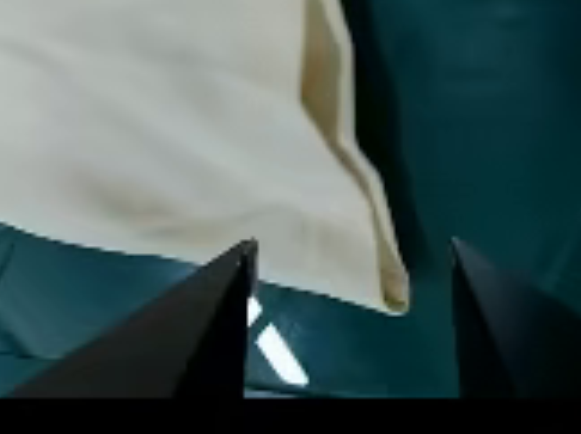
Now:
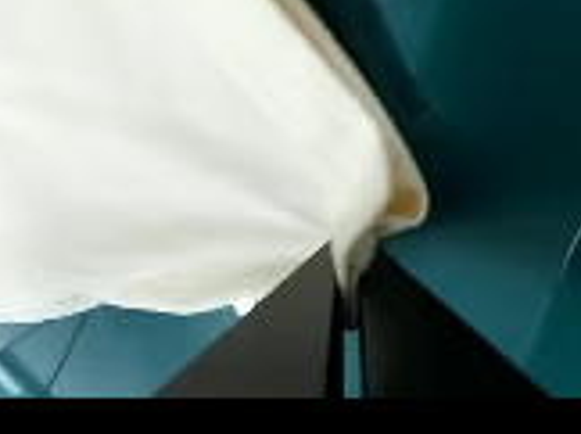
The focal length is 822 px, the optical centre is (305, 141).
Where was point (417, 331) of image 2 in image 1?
on the gripper
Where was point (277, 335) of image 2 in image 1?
on the gripper
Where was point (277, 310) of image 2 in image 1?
on the gripper
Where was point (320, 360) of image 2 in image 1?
on the gripper
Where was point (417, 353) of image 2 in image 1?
on the gripper
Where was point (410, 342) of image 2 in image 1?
on the gripper
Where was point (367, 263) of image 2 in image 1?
on the gripper
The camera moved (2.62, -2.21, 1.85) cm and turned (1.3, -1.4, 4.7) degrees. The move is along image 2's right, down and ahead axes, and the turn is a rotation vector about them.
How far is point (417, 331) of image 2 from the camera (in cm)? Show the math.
Same point in image 1: it moves with the camera, so can't triangulate
Estimated depth ≈ 12.3 cm
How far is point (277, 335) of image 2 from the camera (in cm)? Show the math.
Same point in image 1: it moves with the camera, so can't triangulate
Estimated depth ≈ 12.1 cm
